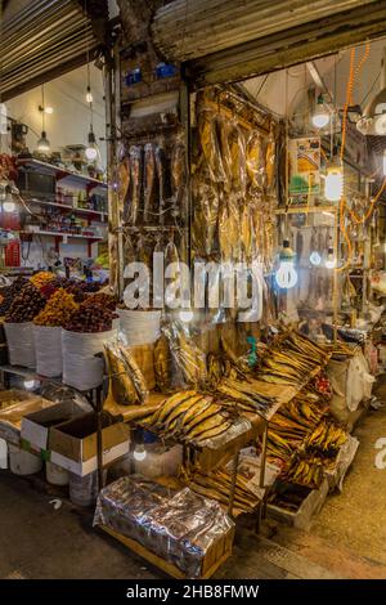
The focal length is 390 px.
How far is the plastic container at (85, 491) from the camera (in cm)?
316.2
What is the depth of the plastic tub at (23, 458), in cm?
367.0
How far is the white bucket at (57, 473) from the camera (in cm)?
344.5
